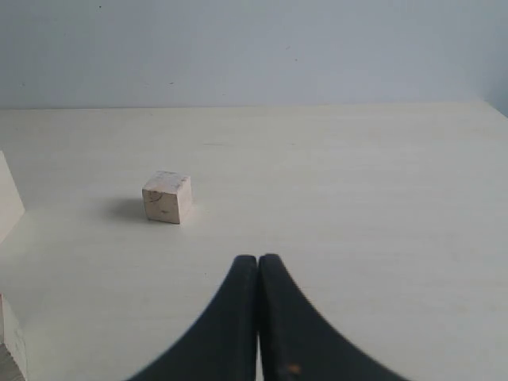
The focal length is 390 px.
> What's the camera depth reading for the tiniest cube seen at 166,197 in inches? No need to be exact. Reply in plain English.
The estimated depth of the tiniest cube seen at 166,197 from the camera is 16 inches.
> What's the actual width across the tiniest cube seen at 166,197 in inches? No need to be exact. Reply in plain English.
Measured across, the tiniest cube seen at 166,197 comes to 2 inches.
